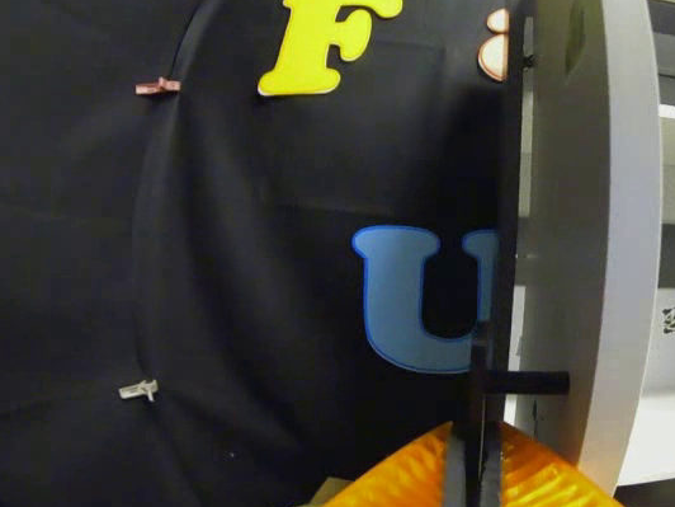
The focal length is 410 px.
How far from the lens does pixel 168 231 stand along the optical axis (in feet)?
2.57

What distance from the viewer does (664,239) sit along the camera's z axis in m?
0.47

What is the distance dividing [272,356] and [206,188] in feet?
1.24

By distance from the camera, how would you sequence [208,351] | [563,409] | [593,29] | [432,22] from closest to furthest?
[593,29] < [563,409] < [432,22] < [208,351]

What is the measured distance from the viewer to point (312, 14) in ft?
2.29

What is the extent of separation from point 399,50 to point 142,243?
65.4 centimetres

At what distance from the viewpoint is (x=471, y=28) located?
627 mm

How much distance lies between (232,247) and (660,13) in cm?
78.5

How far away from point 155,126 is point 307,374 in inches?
25.04

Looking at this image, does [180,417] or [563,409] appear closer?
[563,409]

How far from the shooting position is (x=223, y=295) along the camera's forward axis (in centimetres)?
78.1

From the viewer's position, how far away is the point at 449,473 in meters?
0.10

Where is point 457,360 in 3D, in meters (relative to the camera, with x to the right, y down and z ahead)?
(0.202, 0.218, 0.675)

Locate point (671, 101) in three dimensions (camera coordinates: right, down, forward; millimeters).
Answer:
(503, -279, 431)

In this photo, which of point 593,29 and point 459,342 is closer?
point 593,29

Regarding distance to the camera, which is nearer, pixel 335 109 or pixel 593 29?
pixel 593 29

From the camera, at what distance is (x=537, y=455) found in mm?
98

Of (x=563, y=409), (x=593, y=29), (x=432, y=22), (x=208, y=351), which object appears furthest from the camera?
(x=208, y=351)

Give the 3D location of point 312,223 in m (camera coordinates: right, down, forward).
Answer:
(-0.045, -0.060, 0.720)

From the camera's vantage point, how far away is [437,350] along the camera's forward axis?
0.68 m

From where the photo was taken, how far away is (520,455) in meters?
0.10

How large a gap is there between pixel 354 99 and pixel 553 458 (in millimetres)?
703

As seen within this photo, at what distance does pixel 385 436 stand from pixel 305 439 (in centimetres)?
17.3
